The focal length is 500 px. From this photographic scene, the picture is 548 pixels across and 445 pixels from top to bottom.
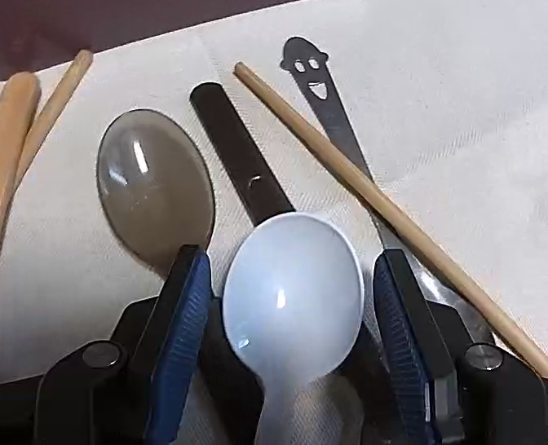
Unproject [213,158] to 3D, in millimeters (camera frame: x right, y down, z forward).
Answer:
(-19, -20, 157)

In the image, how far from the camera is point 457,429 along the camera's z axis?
0.071 metres

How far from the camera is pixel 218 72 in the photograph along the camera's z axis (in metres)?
0.172

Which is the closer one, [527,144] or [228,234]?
[228,234]

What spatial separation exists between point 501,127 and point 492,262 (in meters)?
0.055

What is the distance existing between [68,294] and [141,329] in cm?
5.2

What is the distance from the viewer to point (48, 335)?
0.422 ft

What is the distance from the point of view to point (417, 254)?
0.144 meters

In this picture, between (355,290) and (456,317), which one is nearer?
(456,317)

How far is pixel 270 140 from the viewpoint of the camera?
161 mm

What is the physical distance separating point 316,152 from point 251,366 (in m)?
0.071

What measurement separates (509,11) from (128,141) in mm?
178

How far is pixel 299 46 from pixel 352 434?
135 millimetres

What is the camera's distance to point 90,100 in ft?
0.537

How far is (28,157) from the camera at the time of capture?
0.151m

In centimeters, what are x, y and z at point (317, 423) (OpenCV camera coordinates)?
(1.1, 5.3, 12.3)

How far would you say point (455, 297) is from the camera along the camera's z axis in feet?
0.455

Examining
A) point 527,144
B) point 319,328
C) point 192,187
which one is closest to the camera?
point 319,328

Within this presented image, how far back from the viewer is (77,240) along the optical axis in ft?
0.465

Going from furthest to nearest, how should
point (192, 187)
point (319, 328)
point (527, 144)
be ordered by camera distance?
point (527, 144) > point (192, 187) > point (319, 328)

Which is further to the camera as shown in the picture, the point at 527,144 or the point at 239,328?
the point at 527,144

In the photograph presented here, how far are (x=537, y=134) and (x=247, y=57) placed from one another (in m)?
0.113

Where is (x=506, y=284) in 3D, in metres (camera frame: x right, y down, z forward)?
(0.070, 0.021, 0.142)
